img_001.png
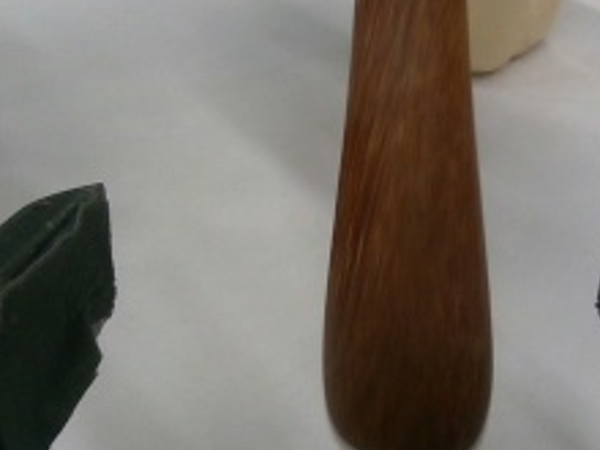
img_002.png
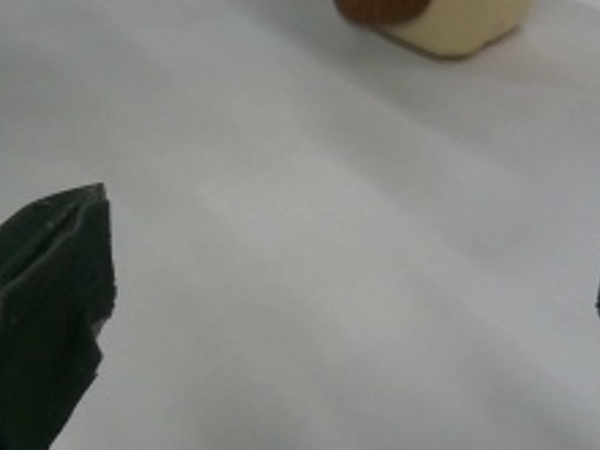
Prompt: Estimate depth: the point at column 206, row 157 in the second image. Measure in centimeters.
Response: ~27.1 centimeters.

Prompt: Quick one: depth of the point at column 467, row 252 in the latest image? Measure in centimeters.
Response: ~23.2 centimeters.

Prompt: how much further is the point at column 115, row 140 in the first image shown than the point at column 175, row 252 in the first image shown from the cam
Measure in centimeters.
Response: ~4.5 centimeters.

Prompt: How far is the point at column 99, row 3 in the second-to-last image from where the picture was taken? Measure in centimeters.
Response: ~36.6 centimeters.

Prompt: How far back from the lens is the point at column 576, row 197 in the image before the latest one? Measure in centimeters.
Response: ~25.2 centimeters.

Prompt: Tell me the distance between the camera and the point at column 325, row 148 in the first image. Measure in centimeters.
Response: ~27.4 centimeters.

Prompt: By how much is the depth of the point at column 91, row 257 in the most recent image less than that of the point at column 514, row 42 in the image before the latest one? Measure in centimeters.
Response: 21.6 centimeters.

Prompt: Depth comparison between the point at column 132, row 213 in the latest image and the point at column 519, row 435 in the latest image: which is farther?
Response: The point at column 132, row 213 in the latest image.

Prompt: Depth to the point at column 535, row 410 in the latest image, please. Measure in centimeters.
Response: ~18.9 centimeters.

